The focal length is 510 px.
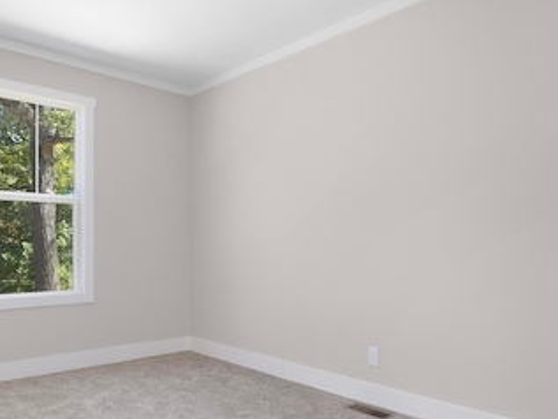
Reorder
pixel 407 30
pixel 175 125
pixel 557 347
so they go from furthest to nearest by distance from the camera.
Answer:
pixel 175 125, pixel 407 30, pixel 557 347

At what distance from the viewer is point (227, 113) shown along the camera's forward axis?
4.58 m

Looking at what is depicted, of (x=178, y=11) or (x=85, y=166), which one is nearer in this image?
(x=178, y=11)

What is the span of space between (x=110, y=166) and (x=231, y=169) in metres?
1.04

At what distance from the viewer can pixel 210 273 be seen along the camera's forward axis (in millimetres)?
4676

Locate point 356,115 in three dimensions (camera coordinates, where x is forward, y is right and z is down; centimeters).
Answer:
(350, 51, -62)

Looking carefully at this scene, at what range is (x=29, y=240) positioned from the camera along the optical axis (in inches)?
160

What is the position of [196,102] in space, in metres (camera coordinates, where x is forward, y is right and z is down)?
(4.96, -0.80, -1.00)

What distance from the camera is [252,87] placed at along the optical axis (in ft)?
14.2

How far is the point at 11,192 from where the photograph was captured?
3.89 meters

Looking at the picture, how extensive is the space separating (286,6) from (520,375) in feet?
8.51

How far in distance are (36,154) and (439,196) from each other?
312 centimetres

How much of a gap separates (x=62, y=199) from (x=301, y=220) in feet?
6.48

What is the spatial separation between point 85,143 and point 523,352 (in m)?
3.57

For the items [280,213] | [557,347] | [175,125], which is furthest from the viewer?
[175,125]

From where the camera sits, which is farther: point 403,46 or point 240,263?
point 240,263

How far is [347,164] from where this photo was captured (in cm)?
354

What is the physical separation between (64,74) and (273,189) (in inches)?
76.2

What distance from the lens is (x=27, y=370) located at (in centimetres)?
381

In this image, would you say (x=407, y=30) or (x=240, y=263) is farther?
(x=240, y=263)

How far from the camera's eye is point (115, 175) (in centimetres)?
444

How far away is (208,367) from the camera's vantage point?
13.6 ft

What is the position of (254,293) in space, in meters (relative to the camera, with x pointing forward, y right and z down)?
(4.21, -0.21, 0.71)
